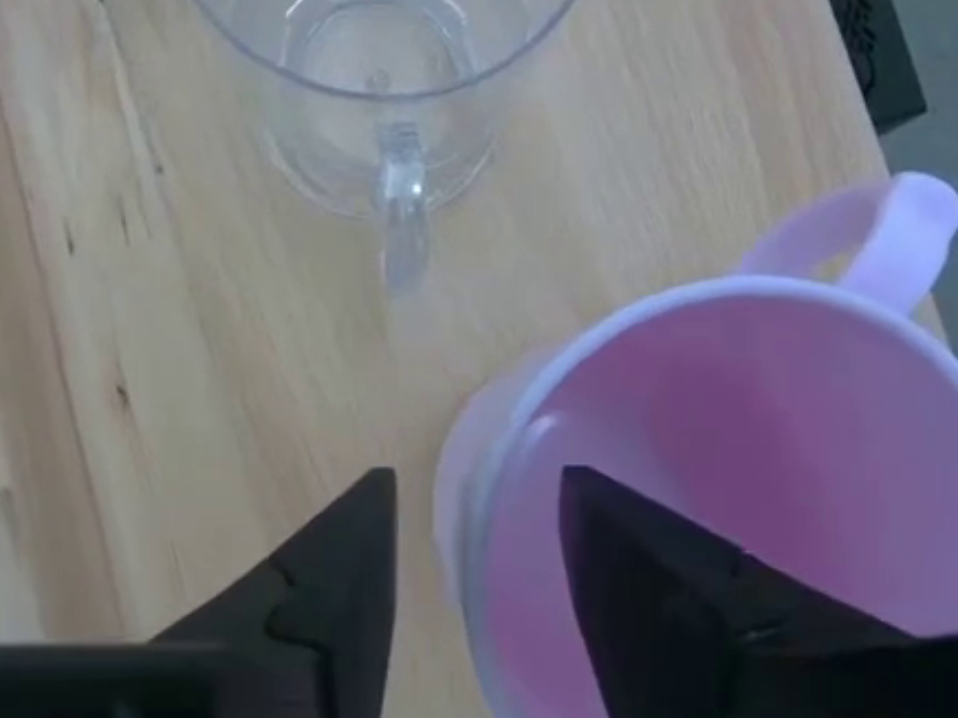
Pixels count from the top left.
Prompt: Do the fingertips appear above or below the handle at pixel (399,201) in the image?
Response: In the image, the fingertips are below the handle at pixel (399,201).

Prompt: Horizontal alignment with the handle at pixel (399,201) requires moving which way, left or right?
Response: It's left for the handle at pixel (399,201).

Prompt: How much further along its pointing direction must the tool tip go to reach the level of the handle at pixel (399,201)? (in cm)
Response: I'd say 9.4 cm.

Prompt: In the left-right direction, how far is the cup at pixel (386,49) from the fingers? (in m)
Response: My estimate is 0.016 m left.

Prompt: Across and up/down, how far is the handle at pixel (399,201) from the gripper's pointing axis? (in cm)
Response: You'd move 1.3 cm left and 3.1 cm up.

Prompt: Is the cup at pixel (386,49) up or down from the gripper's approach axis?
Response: You'd move up.

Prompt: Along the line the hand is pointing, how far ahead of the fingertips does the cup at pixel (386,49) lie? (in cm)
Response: 11.2 cm along the approach axis.

